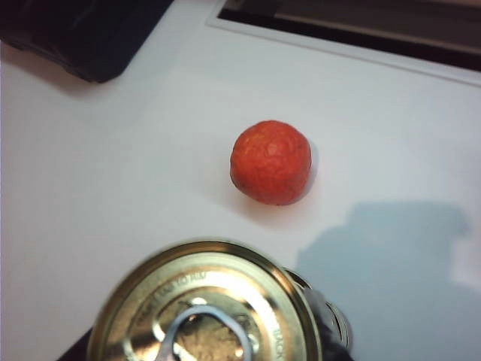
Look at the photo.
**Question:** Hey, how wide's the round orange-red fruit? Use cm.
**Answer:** 6.8 centimetres or so.

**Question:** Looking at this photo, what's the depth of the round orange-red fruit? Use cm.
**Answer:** Close to 27.4 centimetres.

